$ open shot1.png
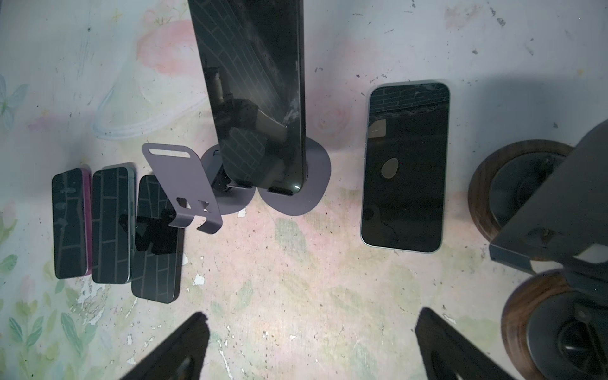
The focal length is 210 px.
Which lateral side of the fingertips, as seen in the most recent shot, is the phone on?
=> left
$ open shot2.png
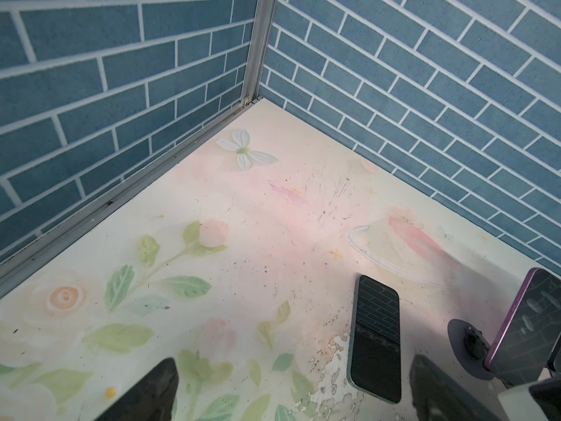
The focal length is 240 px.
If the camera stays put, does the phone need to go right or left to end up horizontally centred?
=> left
